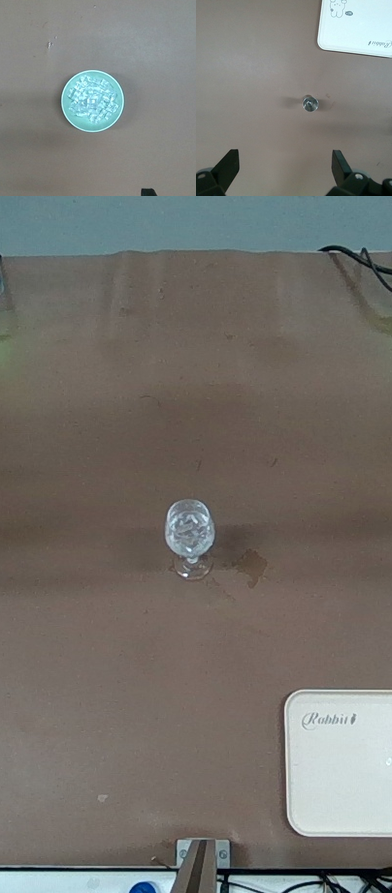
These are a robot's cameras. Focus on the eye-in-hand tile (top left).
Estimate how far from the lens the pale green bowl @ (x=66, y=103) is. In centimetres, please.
54.1 centimetres.
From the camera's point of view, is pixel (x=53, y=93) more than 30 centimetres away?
Yes.
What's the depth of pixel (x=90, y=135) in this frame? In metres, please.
0.588 metres.
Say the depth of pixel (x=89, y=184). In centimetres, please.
60.5 centimetres.
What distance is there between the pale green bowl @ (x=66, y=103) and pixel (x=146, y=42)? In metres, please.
0.227 metres.
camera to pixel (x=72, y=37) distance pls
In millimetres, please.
558 millimetres.
